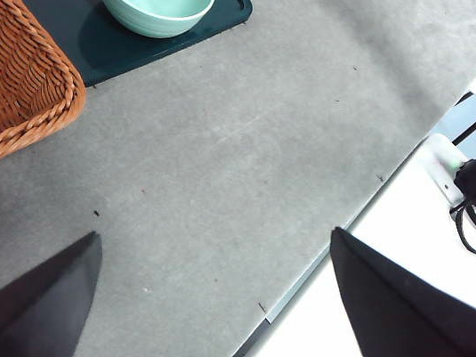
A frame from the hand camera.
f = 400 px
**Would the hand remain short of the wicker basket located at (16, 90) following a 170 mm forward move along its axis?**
yes

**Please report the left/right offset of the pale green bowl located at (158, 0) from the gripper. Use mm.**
left: 67 mm

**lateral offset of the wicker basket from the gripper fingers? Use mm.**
left: 165 mm

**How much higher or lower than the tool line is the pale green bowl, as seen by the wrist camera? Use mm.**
up: 63 mm

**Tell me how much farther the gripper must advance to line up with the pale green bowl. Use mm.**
379 mm

